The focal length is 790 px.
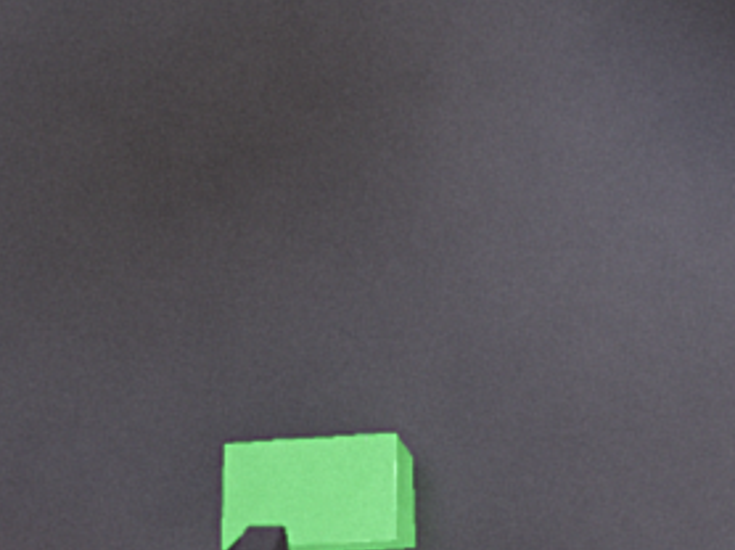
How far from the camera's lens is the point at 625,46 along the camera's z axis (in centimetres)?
38.2

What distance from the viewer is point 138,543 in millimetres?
330

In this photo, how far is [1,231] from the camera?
0.396m

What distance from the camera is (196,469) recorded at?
337 mm

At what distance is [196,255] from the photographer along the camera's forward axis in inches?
14.79

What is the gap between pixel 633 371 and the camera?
12.63 inches

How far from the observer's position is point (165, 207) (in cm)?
38.7

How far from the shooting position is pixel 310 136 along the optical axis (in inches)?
15.35

